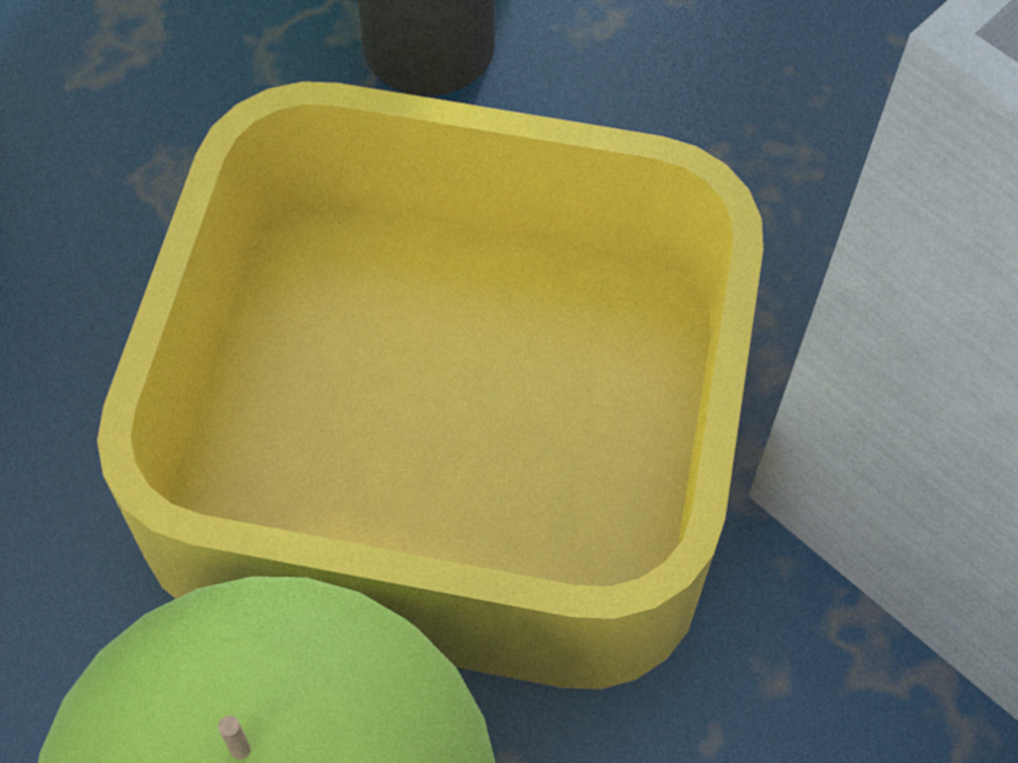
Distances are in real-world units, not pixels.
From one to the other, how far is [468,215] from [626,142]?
0.126ft

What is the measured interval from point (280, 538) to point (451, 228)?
0.283 ft

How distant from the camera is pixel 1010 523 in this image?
0.218 metres

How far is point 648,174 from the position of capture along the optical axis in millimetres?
272

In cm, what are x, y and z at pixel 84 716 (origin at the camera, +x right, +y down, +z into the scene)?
(-5.5, 4.3, 20.1)

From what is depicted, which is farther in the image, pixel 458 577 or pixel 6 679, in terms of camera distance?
pixel 6 679

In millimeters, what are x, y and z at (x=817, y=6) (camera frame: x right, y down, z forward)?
(65, -79, 330)

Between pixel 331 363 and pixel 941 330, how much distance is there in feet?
0.395

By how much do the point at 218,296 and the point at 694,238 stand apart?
0.283 feet

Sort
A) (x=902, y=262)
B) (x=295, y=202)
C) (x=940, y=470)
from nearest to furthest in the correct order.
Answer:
1. (x=902, y=262)
2. (x=940, y=470)
3. (x=295, y=202)

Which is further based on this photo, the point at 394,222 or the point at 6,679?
the point at 394,222

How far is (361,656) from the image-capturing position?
203 millimetres

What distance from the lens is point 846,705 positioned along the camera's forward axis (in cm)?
25.6

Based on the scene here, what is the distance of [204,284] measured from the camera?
0.269 meters

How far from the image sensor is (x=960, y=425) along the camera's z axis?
21.1 centimetres

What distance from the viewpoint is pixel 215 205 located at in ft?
0.875

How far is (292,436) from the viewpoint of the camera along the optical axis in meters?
0.275
